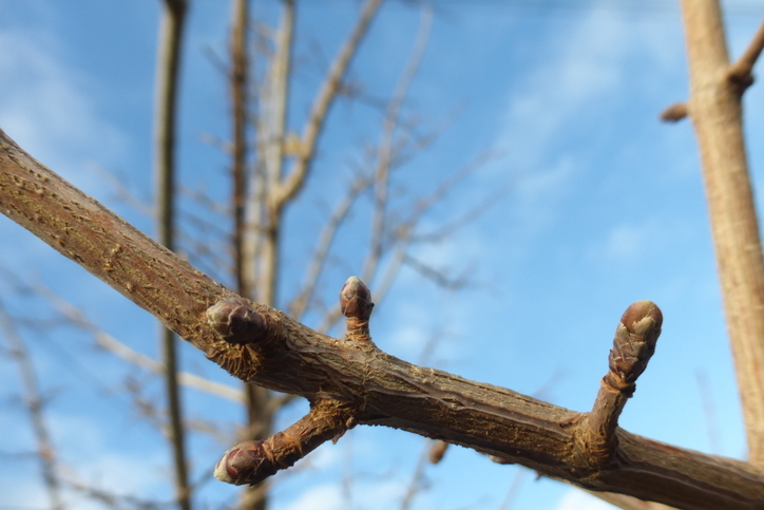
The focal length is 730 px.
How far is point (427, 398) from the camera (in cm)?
8.3
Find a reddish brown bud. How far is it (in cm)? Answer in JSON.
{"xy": [635, 340], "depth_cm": 7.9}
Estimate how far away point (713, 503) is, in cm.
9.9
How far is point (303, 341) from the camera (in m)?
0.08
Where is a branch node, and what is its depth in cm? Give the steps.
Position in the image: (285, 445)
Edge pixels: (217, 478), (354, 409)
Span in pixels = sqrt((354 - 217)**2 + (478 - 409)**2) = 153 px
True span ~ 1.7 cm
Depth = focal length * true span / span in pixels = 730 * 1.7 / 153 = 8.1 cm
